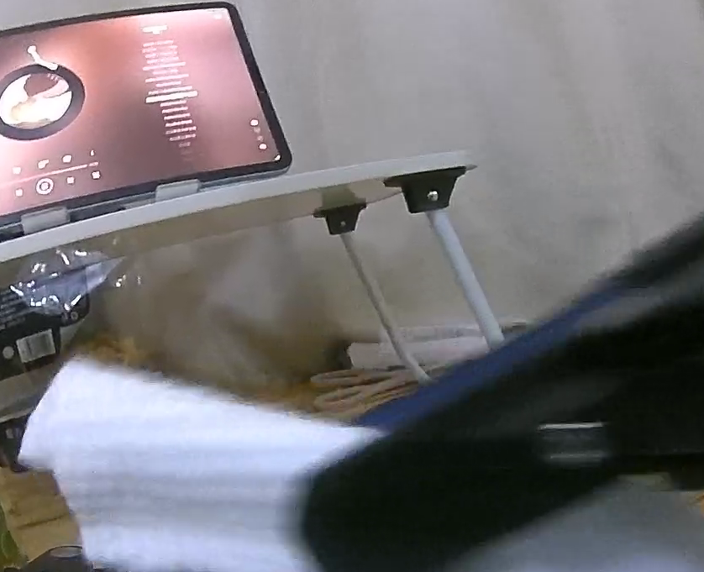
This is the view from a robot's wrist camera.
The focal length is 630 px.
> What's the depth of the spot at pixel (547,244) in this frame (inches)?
33.0 inches from the camera.
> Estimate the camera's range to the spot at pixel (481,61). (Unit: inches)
Roughly 31.9 inches from the viewpoint.
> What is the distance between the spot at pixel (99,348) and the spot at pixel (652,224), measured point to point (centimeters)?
Just about 78.3 centimeters.
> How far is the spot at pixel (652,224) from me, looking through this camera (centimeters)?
The depth is 87.6 centimeters.
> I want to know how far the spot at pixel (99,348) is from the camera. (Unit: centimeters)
About 67.5 centimeters.
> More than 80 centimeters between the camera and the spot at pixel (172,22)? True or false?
False.
